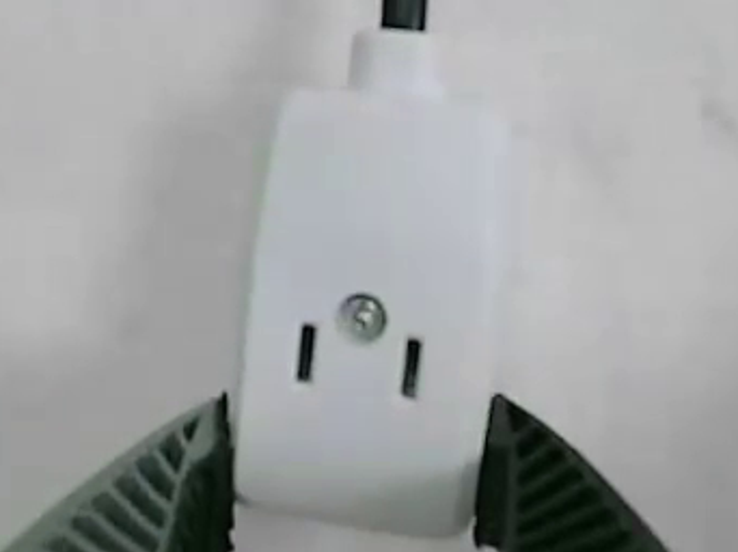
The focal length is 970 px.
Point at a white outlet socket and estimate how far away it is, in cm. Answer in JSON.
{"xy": [374, 261], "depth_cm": 10.6}
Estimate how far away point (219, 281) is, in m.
0.156
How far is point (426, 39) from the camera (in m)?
0.111
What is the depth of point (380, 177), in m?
0.106
